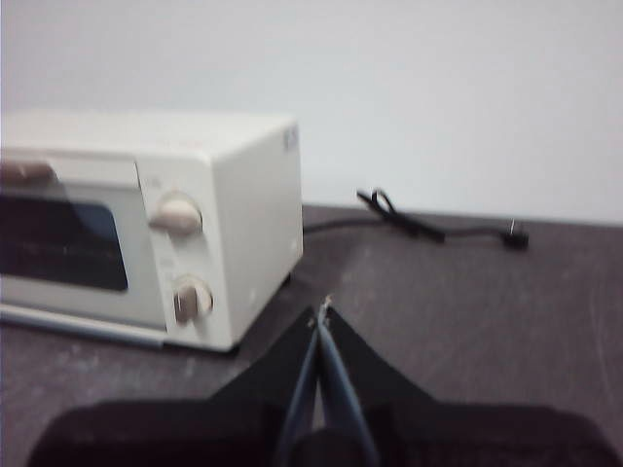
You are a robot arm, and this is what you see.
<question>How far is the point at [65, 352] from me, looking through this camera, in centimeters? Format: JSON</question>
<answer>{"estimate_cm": 43.2}</answer>
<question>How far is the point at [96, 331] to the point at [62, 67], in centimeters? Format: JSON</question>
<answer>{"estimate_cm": 63.5}</answer>
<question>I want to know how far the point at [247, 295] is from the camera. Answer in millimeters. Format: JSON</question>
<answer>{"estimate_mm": 404}</answer>
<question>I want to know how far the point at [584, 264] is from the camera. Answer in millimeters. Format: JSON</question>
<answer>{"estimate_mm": 595}</answer>
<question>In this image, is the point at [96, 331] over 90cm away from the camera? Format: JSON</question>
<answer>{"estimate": false}</answer>
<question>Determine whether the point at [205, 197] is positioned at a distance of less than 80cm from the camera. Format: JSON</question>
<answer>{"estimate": true}</answer>
